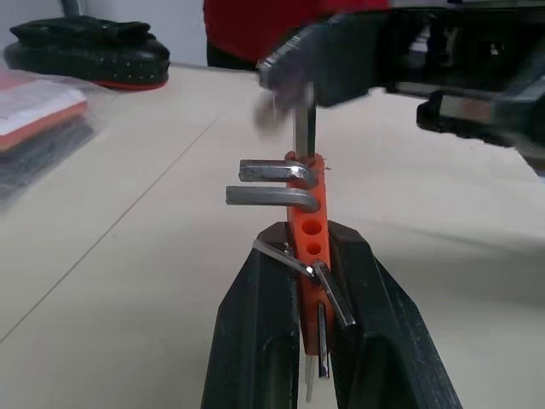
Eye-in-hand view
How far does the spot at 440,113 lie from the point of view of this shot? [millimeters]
It's about 103 mm away.
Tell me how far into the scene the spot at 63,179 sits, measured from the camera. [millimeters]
It's about 289 mm away.
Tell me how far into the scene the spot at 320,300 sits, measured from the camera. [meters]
Maybe 0.069 m.
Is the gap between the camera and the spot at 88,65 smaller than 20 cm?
No.
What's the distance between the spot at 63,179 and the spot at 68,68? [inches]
I'd say 8.7 in.
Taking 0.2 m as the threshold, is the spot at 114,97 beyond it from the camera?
Yes.
